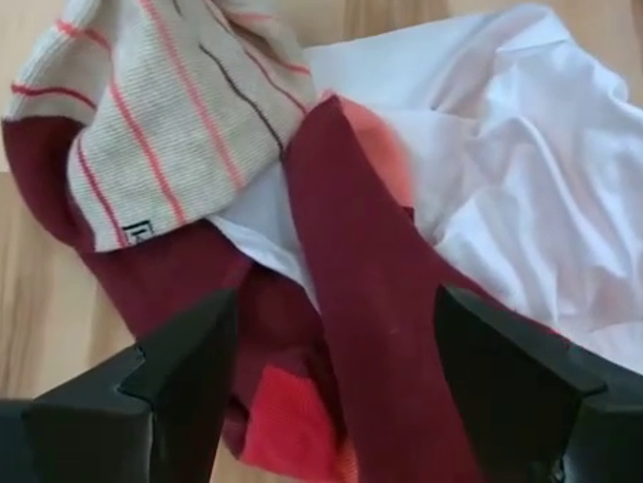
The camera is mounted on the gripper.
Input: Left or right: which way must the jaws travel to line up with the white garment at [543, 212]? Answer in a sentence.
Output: From the hand's current position, the white garment at [543, 212] is to the right.
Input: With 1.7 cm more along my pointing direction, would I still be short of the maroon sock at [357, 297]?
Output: Yes.
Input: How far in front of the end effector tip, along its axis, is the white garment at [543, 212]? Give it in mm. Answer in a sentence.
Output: Depth-wise, along the approach, the white garment at [543, 212] lies in front of the fingers by 40 mm.
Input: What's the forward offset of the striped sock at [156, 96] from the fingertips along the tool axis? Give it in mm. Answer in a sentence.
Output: Moving straight along its axis, the tool tip reaches the level of the striped sock at [156, 96] after 38 mm.
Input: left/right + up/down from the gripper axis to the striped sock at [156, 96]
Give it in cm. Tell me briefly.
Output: It's 4.8 cm left and 4.5 cm up.
